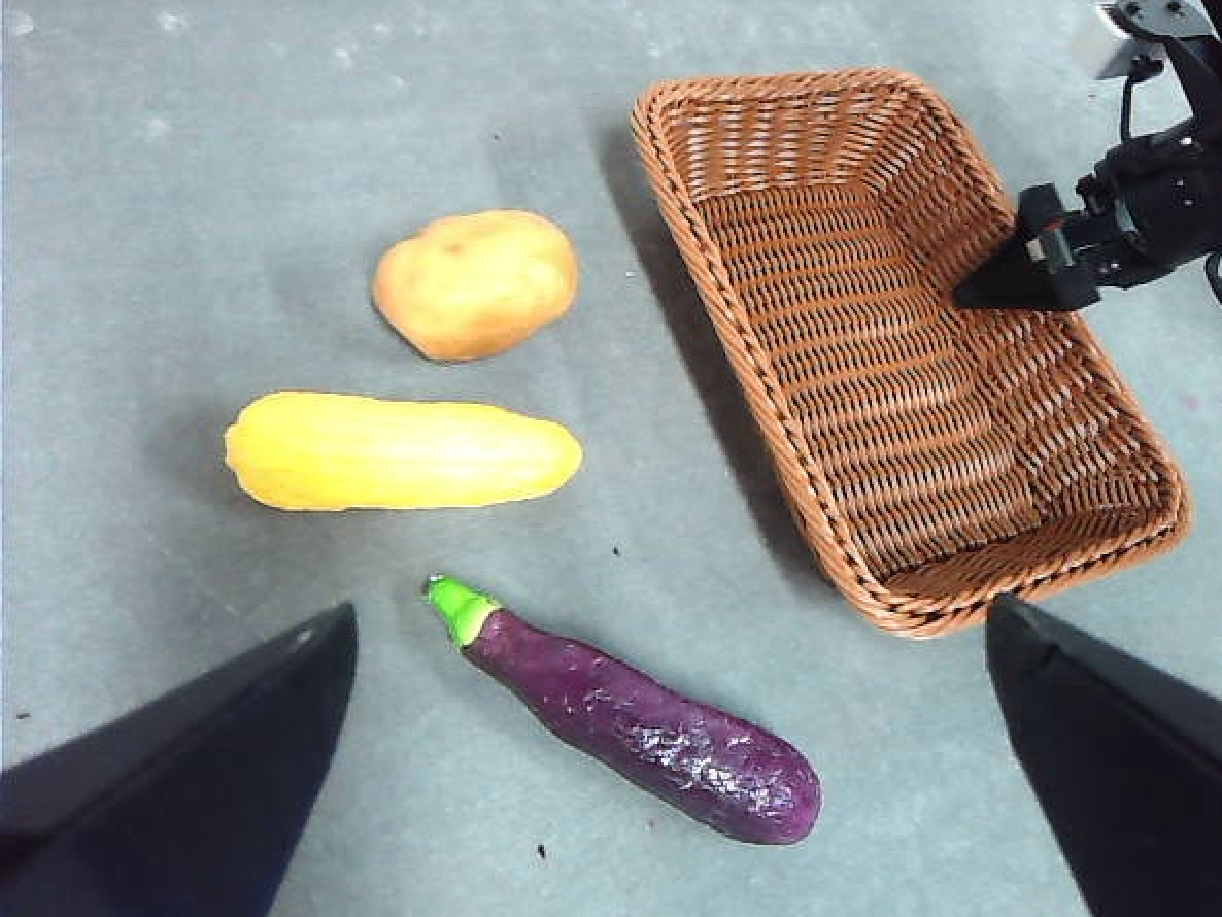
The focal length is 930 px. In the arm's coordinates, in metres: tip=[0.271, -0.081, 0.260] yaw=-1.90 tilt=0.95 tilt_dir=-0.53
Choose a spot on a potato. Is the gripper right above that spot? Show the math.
Potato: at (477, 283)
Spot straight below the gripper: (491, 876)
Offset right in the picture ≈ -0.034 m
Offset up in the picture ≈ 0.216 m
Picture right, in the arm's axes = (cos(yaw), sin(yaw)) = (cos(-1.90), sin(-1.90)) = (-0.323, -0.946)
Picture up, in the arm's axes = (-sin(yaw), cos(yaw)) = (0.946, -0.323)
Move = offset right × picture right + offset up × picture up = -0.034 × (-0.323, -0.946) + 0.216 × (0.946, -0.323) = (0.215, -0.038) m
Target = tip + move = (0.271, -0.081) + (0.215, -0.038) = (0.486, -0.119) m
Distance to move = √(0.215² + (-0.038)²) = 0.218 m
Lined up (within 0.02 m)? 0.218 ≥ 0.02, so no
